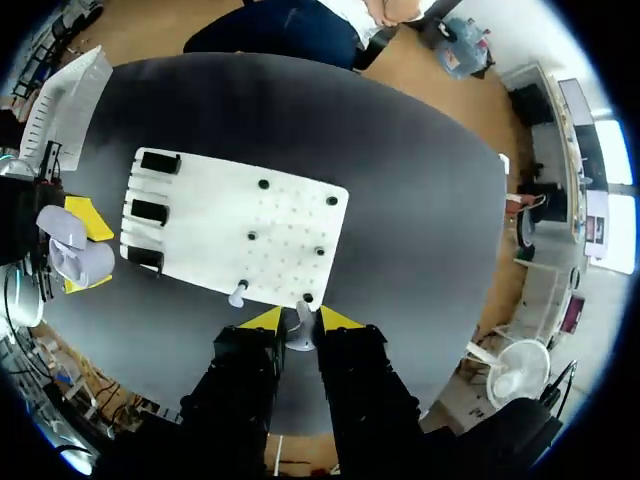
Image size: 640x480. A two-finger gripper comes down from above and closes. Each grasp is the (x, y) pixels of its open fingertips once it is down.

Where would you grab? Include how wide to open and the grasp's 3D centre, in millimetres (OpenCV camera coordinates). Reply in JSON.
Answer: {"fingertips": [[161, 181], [170, 148]], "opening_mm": 43, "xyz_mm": [-178, -86, 211]}

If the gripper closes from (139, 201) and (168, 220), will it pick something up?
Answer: No

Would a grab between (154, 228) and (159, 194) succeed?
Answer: Yes

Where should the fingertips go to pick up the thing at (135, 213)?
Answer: [[153, 227], [159, 194]]

